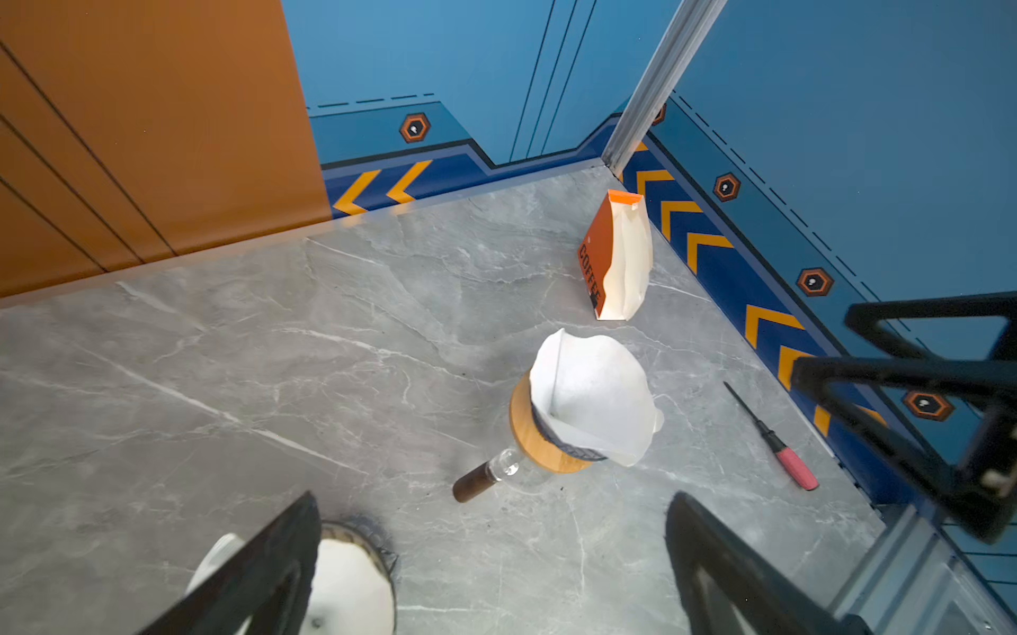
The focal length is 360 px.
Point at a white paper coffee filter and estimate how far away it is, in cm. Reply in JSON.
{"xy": [591, 398], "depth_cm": 33.3}
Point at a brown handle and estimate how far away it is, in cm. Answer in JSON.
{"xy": [471, 483], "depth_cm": 35.2}
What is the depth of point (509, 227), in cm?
60.8
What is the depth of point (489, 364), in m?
0.485
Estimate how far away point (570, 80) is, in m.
0.581
